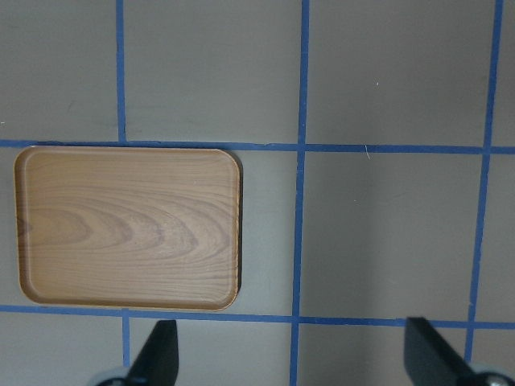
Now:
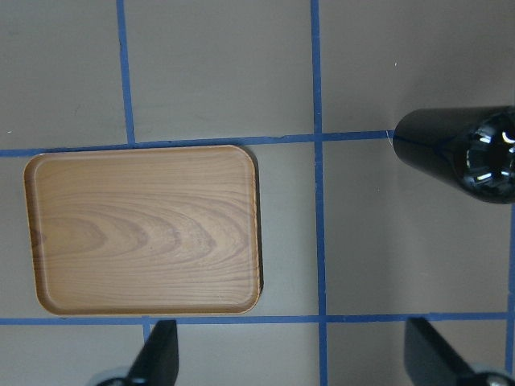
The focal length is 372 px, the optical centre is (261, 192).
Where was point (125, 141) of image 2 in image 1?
[116, 139]
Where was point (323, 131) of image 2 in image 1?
[307, 142]
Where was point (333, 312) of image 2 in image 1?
[306, 313]
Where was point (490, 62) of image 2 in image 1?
[464, 88]
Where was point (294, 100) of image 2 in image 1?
[280, 111]
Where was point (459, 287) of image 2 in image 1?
[424, 296]
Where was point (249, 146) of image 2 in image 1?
[235, 151]
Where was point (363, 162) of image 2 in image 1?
[342, 174]
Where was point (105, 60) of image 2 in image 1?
[101, 60]
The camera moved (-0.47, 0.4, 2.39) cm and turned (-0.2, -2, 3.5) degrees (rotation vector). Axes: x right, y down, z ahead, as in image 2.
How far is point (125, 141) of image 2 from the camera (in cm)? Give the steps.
In image 1: (116, 139)
Lens distortion: small
Corrected for the turn = (116, 139) rotated by (0.2, 2, -3.5) degrees = (128, 147)
Shift in y = 147 - 141 = 6 px, too small to triangulate
Depth by eye ~ 49.0 cm
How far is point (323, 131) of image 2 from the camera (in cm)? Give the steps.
In image 1: (307, 142)
Lens distortion: small
Corrected for the turn = (307, 142) rotated by (0.2, 2, -3.5) degrees = (317, 137)
Shift in x = 317 - 323 = -6 px, too small to triangulate
Depth by eye ~ 47.1 cm
